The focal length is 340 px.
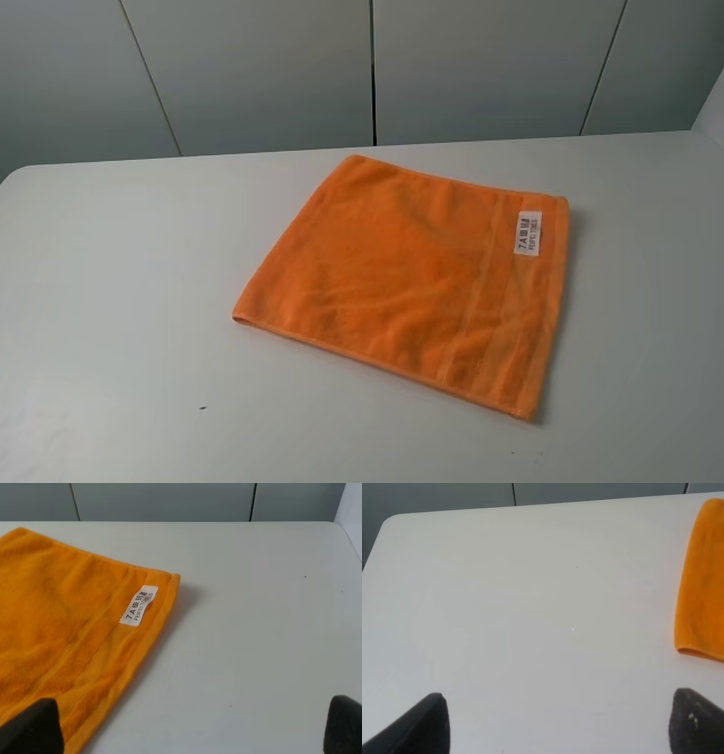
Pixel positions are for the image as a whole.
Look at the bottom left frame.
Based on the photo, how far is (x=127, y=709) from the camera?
39.8cm

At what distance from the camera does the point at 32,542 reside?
580 mm

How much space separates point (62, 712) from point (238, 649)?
0.742ft

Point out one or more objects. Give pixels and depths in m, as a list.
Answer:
- label (138, 606): 0.474 m
- towel (62, 629): 0.451 m

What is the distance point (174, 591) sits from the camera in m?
0.482

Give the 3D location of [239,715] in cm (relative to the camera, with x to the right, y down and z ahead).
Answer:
(6.4, 11.0, 39.2)

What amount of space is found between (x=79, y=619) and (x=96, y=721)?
0.512ft

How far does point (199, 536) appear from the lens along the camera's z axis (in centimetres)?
64.1

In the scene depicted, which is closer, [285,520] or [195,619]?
[195,619]

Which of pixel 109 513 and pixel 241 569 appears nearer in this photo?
pixel 241 569

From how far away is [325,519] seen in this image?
30.30 inches

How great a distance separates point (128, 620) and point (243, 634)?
6.19 inches

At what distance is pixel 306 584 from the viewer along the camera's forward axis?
1.784 ft

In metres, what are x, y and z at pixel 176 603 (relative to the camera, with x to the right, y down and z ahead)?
(-0.009, -0.023, 0.508)

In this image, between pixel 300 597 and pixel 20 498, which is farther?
pixel 20 498

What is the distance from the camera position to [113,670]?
404mm

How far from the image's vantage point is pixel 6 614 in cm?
47.4
